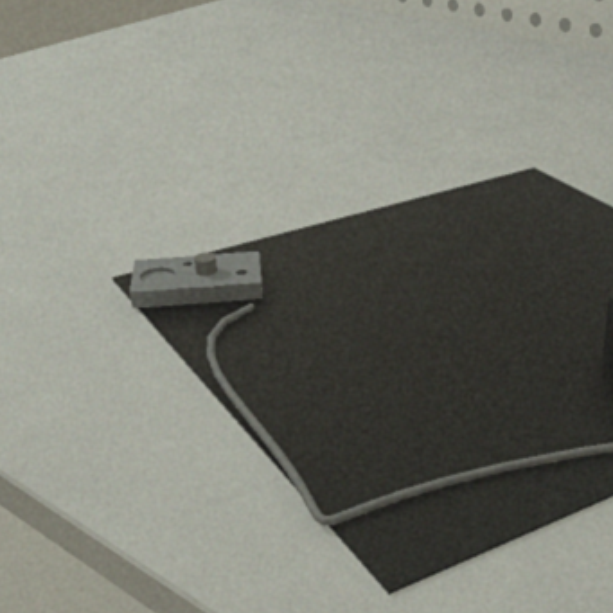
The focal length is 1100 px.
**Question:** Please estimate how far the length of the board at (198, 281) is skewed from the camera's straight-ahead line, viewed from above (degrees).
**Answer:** 88

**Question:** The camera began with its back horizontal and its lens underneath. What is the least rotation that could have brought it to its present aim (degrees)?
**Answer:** 62

